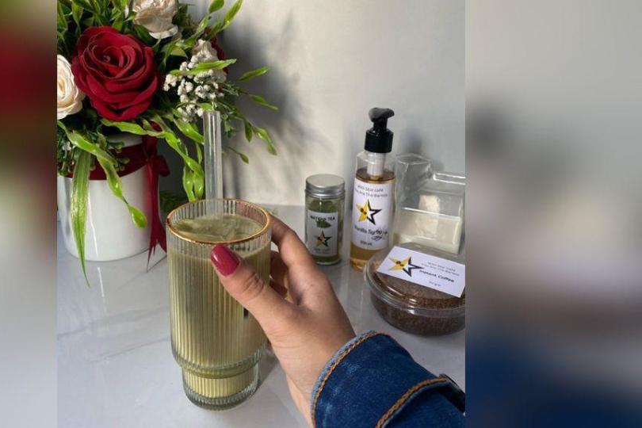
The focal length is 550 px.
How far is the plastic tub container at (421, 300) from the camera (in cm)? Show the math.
Opposite edges: (369, 292), (465, 293)
Physical span ~ 12.5 cm
Span in pixels = sqrt((465 - 369)**2 + (293 - 292)**2) = 96 px
Depth = focal length * physical span / span in pixels = 550 * 12.5 / 96 = 71.6 cm
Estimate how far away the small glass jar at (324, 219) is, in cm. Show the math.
Opposite edges: (325, 173), (323, 265)
Physical span ~ 14.5 cm
Span in pixels = sqrt((325 - 323)**2 + (265 - 173)**2) = 92 px
Depth = focal length * physical span / span in pixels = 550 * 14.5 / 92 = 86.7 cm
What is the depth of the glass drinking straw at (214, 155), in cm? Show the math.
Opposite edges: (212, 111), (214, 199)
Physical span ~ 9.5 cm
Span in pixels = sqrt((214 - 212)**2 + (199 - 111)**2) = 88 px
Depth = focal length * physical span / span in pixels = 550 * 9.5 / 88 = 59.4 cm
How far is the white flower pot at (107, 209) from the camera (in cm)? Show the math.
Opposite edges: (113, 138), (113, 260)
Physical span ~ 18.8 cm
Span in pixels = 260 - 138 = 122 px
Depth = focal length * physical span / span in pixels = 550 * 18.8 / 122 = 84.8 cm
